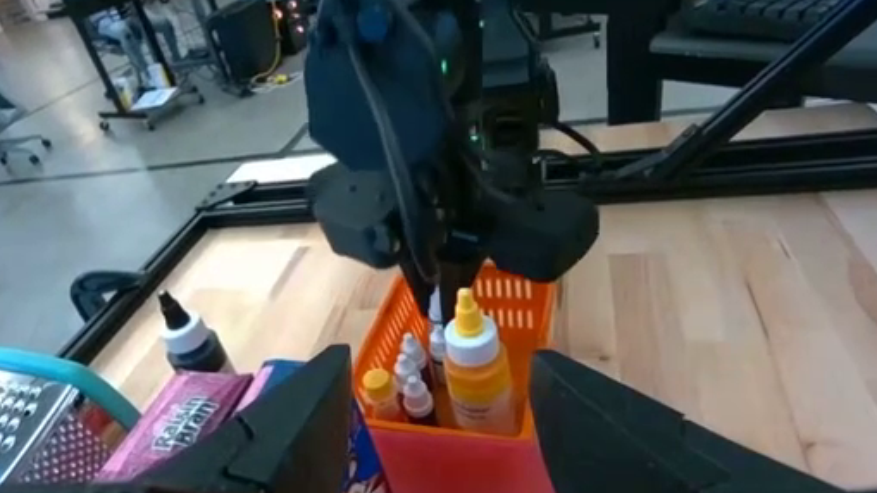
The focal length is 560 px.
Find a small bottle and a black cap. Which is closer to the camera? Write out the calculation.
Small bottle: pixel (476, 369), depth ≈ 28.6 cm
Black cap: pixel (176, 318), depth ≈ 34.7 cm
Comparison: 28.6 < 34.7
Answer: small bottle
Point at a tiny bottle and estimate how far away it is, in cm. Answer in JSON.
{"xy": [417, 404], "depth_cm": 33.6}
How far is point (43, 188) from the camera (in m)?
3.539
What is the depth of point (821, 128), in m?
0.553
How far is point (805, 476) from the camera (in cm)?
6.1
